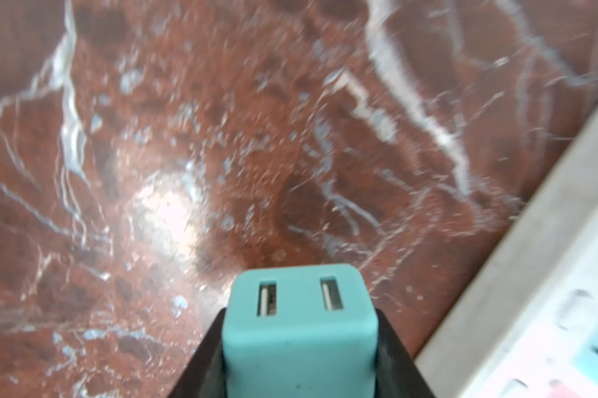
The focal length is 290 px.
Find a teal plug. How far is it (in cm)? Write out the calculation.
Location: (300, 327)
Edge pixels: (222, 341), (377, 341)
Size in pixels = 377 - 222 = 155 px
True size ≈ 3.8 cm
Distance from the camera = focal length * true size / size in pixels = 290 * 3.8 / 155 = 7.1 cm
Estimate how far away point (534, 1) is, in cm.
11.9
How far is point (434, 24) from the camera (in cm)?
11.4
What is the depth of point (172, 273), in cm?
11.5
